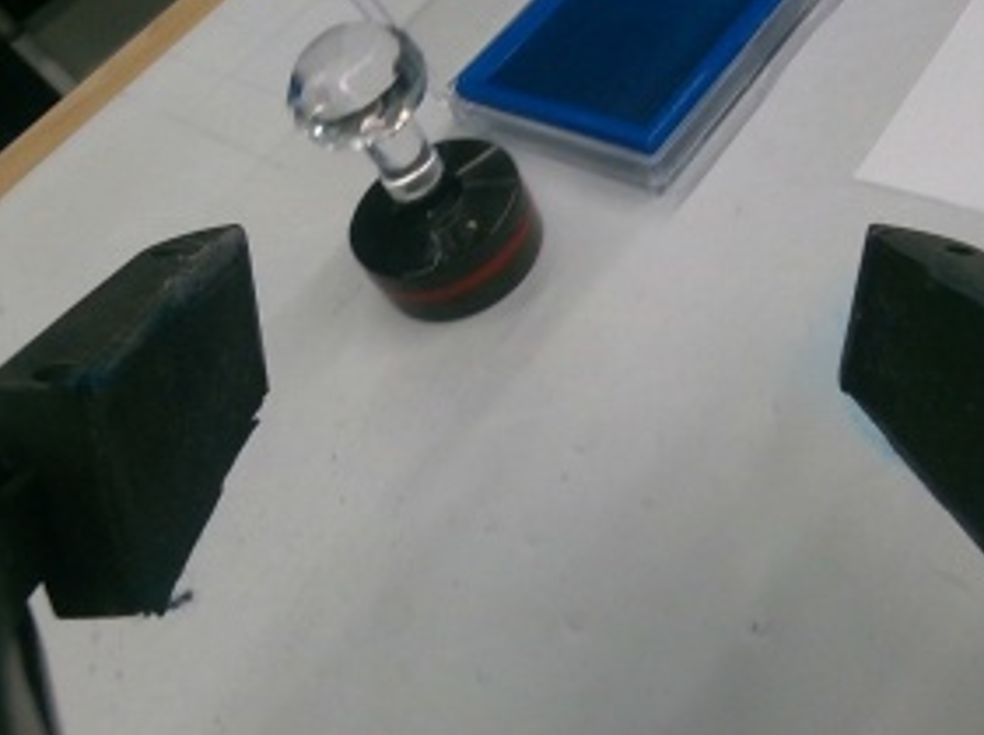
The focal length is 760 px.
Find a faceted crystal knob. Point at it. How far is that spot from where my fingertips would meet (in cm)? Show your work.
Where the fingertips would meet: at (549, 286), depth: about 10.8 cm
Faceted crystal knob: at (358, 85), depth: about 17.5 cm
Ahead = object depth - fingertip depth = 17.5 - 10.8 = 6.7 cm
Right of the fingertips: about -4.1 cm
Down from the fingertips: about -4.9 cm
Straight-line distance = sqrt(ahead^2 + right^2 + down^2) = sqrt(6.7^2 + (-4.1)^2 + (-4.9)^2) = 9.3 cm
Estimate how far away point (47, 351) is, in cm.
7.0
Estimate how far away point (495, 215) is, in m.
0.204
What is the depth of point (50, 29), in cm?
147.8
